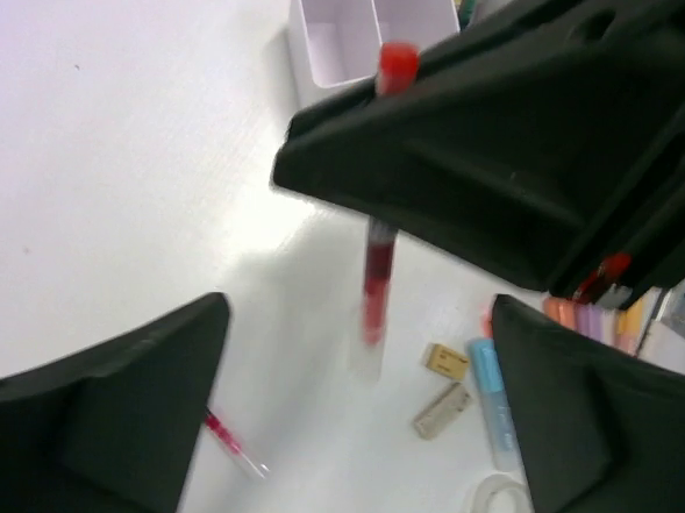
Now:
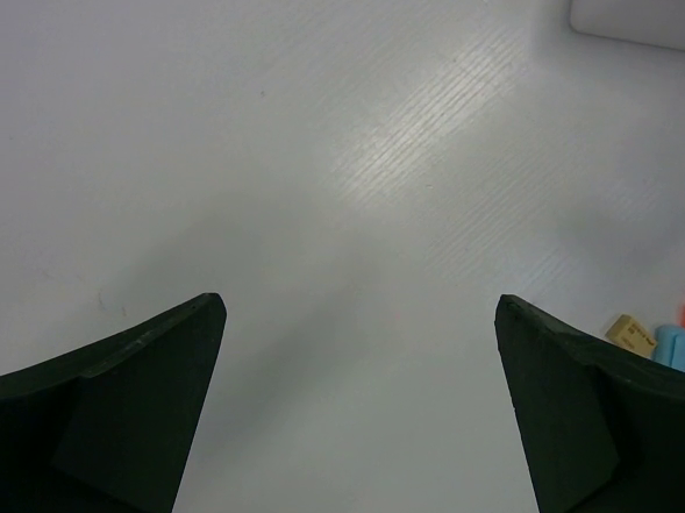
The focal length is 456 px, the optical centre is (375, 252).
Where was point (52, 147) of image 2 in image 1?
out of view
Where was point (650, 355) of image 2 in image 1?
[469, 372]
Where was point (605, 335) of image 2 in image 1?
[425, 365]
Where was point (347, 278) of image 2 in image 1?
hidden
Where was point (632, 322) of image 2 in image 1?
[441, 349]
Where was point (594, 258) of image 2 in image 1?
[391, 303]
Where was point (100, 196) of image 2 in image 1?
out of view
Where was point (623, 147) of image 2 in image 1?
hidden
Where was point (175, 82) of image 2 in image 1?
out of view
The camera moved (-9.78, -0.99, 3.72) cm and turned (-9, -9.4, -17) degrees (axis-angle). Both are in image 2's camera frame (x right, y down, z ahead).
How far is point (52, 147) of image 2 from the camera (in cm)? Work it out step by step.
In image 1: out of view, so can't triangulate
Estimated depth ≈ 29.5 cm
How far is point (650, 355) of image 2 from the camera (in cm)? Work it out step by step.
In image 1: (469, 372)
Lens distortion: small
Corrected for the turn = (469, 372) rotated by (9, 9.4, 17) degrees = (515, 335)
Shift in x = 515 − 650 = -135 px
Pixels from centre = 515 − 375 = 140 px
Depth = (focal length × move right − pixels from centre × move ahead) / shift = (456 × (-9.78) − 140 × 3.72) / (-135) = (-4459.68 − 520.8) / (-135) = -4980.48 / (-135) = 36.9 cm
